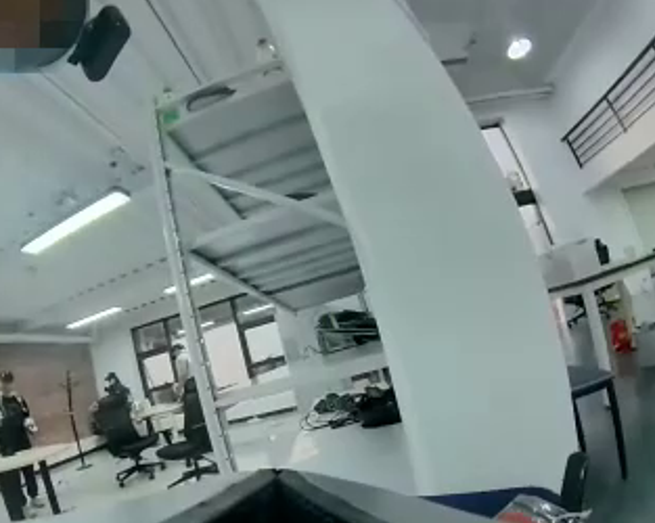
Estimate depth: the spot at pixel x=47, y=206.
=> Roughly 2.22 metres.
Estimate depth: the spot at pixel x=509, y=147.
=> Roughly 5.78 metres.
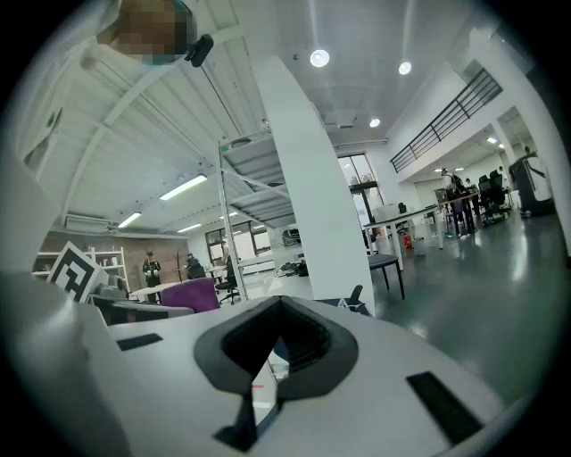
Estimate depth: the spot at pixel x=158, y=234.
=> Roughly 3.46 metres.
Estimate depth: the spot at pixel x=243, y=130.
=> Roughly 1.78 metres.
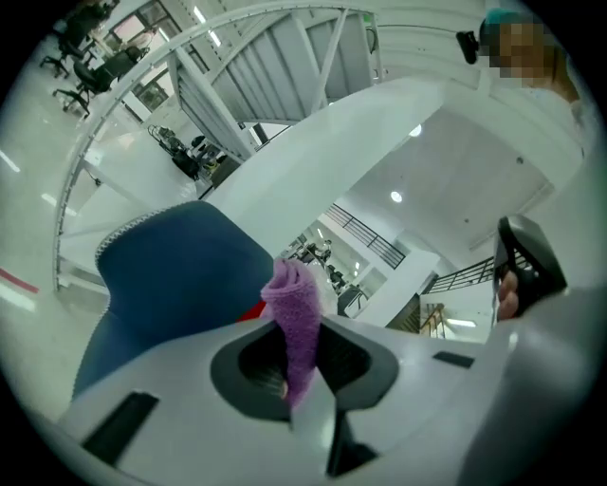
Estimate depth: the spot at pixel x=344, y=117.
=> Roughly 0.36 metres.
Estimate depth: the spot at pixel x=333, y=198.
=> Roughly 0.52 metres.
